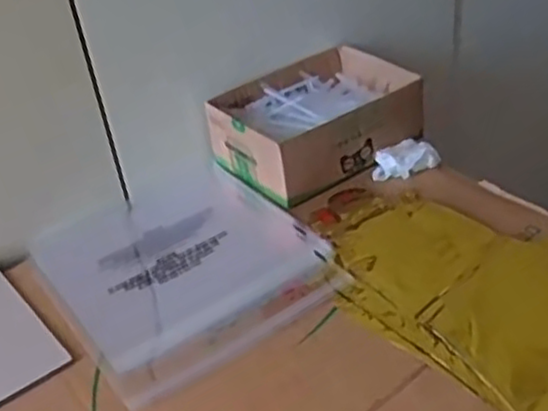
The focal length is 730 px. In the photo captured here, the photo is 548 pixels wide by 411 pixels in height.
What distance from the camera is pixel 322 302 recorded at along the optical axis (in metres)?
0.578

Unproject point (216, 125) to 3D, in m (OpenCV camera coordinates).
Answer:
(-0.057, -0.080, 0.730)

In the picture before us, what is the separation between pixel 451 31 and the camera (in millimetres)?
914

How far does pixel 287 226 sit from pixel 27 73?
31.6 cm

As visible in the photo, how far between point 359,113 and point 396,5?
10.80 inches

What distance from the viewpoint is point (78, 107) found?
75.9 centimetres

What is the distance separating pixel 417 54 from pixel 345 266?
0.418 metres

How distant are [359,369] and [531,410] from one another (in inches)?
4.60

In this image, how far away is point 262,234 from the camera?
658 millimetres

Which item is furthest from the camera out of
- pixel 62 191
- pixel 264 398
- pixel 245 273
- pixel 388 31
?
pixel 388 31

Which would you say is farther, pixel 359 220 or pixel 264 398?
pixel 359 220

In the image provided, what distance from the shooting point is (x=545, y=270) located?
0.571 metres

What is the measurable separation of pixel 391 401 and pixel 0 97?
499 millimetres

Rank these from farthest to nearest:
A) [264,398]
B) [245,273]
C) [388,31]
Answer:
[388,31] > [245,273] > [264,398]

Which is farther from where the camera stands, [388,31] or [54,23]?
[388,31]

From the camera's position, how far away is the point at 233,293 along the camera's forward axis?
59.8cm

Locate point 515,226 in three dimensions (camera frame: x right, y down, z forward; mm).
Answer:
(210, 18, 628)

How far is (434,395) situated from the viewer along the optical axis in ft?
1.614

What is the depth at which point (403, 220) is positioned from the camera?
0.642 m

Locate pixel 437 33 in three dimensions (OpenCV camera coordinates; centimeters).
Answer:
(20.7, -21.8, 91.4)

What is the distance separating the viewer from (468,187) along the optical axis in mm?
682

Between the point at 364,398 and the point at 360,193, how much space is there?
9.71 inches

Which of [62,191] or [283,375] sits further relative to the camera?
[62,191]
